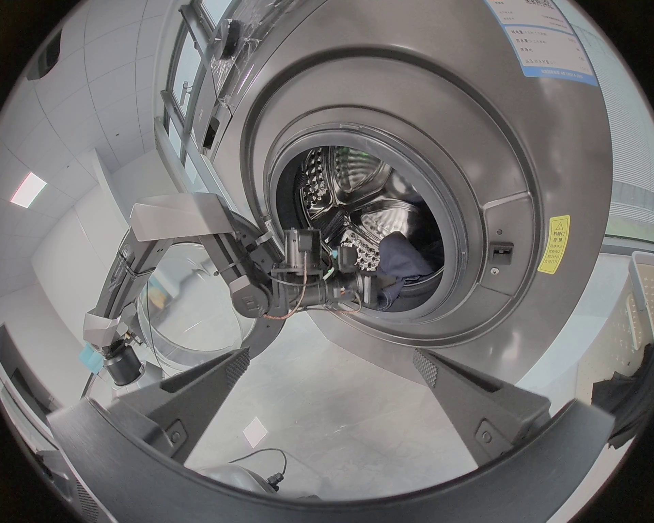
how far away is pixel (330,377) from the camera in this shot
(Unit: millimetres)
approximately 544 mm
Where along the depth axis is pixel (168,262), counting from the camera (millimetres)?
approximately 296 mm
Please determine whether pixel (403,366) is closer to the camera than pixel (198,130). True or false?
false
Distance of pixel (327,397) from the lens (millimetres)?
approximately 483 mm
